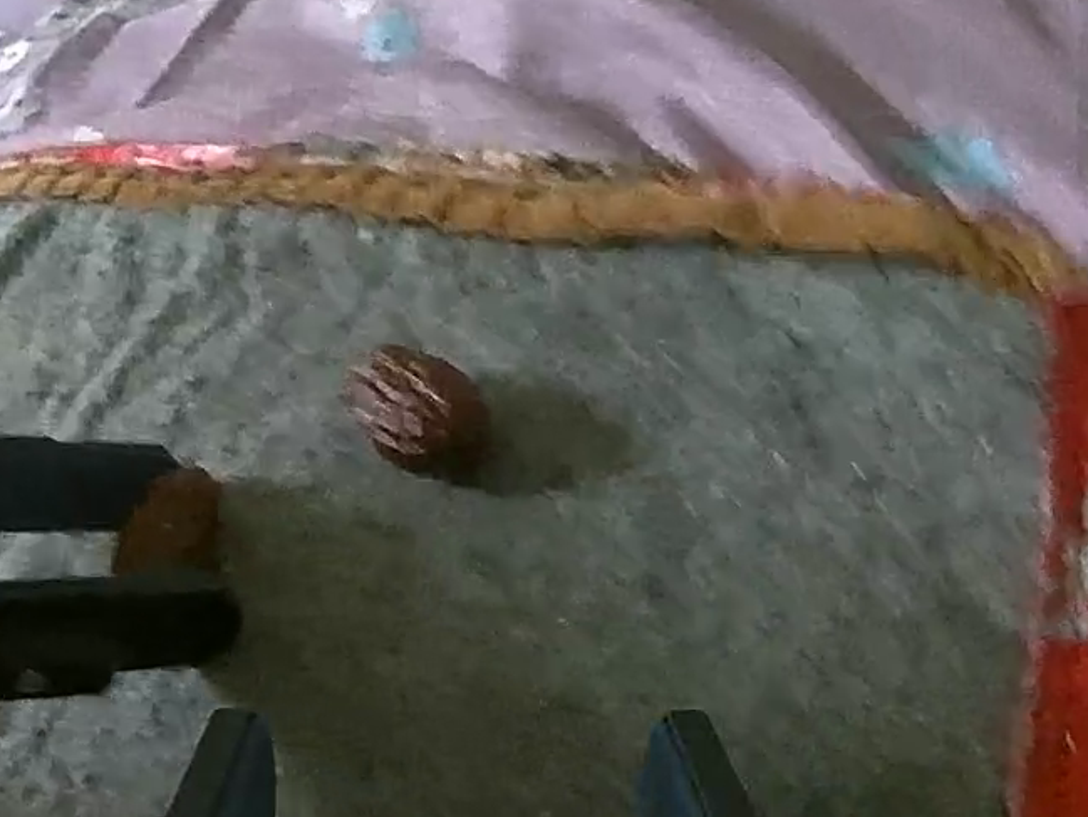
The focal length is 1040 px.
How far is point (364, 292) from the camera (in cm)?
21.3
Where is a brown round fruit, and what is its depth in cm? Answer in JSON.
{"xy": [418, 403], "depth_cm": 17.2}
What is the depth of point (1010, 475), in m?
0.135
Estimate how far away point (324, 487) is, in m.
0.187
